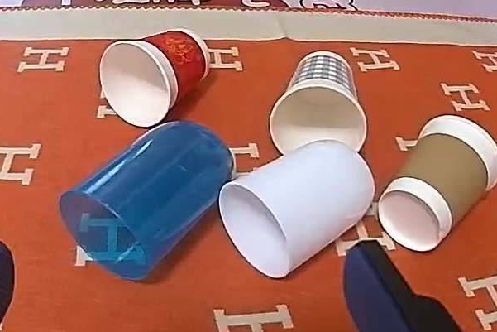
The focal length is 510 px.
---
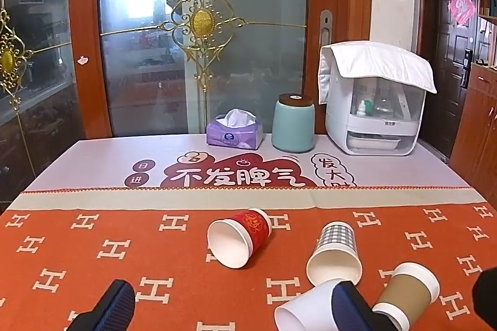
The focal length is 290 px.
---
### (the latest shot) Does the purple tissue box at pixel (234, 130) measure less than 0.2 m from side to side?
yep

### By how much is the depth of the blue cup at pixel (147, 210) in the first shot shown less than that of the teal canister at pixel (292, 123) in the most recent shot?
0.427 m

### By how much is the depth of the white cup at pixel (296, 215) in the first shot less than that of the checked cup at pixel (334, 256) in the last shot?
0.064 m

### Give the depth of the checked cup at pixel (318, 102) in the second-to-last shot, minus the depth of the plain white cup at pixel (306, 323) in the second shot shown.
0.098 m

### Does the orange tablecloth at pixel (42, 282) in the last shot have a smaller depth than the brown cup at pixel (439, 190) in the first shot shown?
nope

